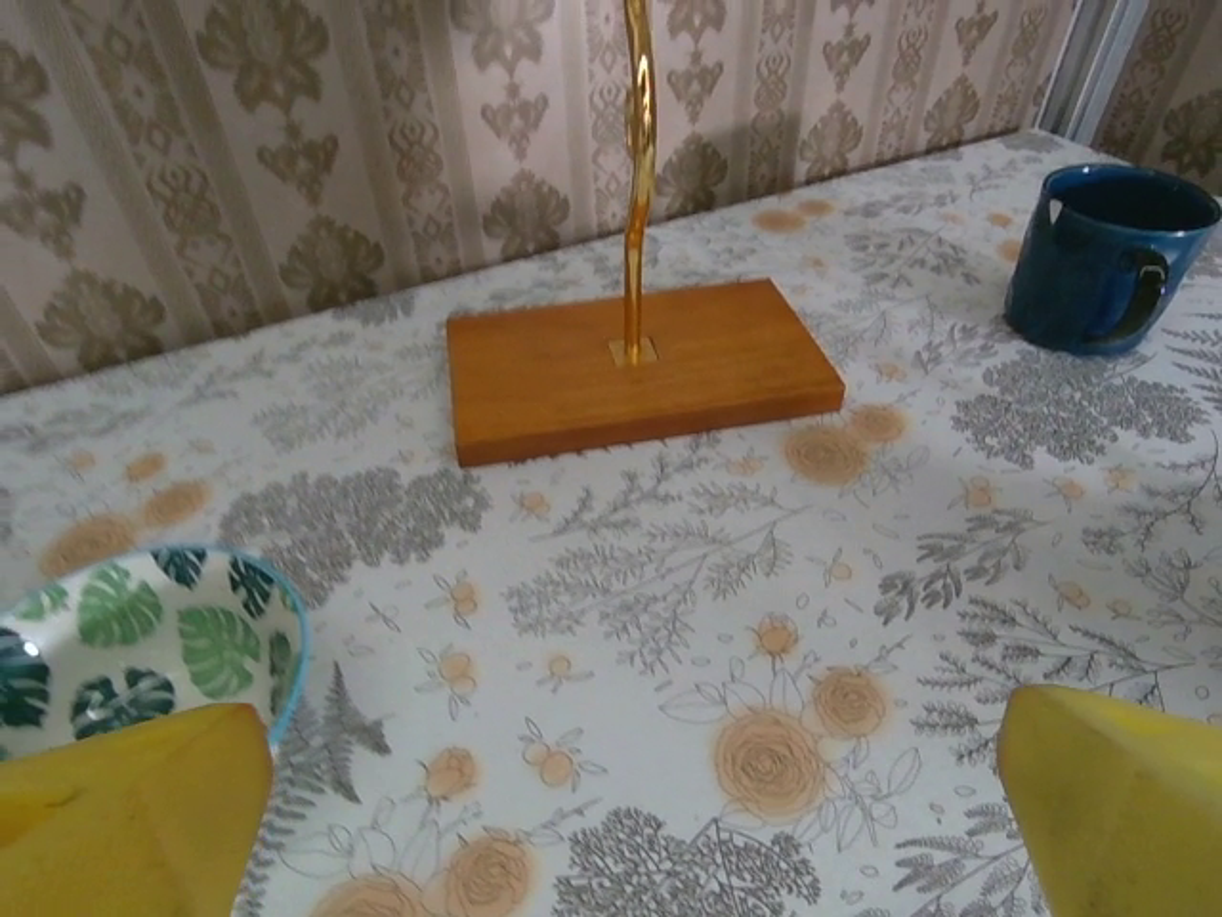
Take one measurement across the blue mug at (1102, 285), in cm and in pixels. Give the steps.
Real span: about 11.8 cm
Edge pixels: (1079, 354), (1143, 168)
Span in pixels = sqrt((1143 - 1079)^2 + (354 - 168)^2) = 197 px
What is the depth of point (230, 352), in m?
0.47
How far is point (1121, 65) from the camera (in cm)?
68.8
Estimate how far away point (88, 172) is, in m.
0.41
